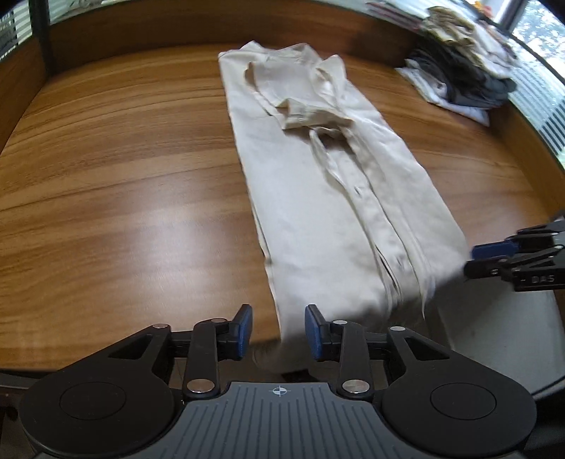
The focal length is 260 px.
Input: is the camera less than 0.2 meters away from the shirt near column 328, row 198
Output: Nope.
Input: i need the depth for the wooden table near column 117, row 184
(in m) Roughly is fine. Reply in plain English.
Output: The estimated depth of the wooden table near column 117, row 184 from the camera is 0.24 meters.
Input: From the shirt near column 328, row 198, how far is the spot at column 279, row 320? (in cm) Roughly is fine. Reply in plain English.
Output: The vector from the shirt near column 328, row 198 to the spot at column 279, row 320 has a length of 14 centimeters.
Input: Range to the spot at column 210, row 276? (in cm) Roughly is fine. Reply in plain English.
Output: The camera sees the spot at column 210, row 276 at a depth of 21 centimeters.
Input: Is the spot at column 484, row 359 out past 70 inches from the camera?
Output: Nope.
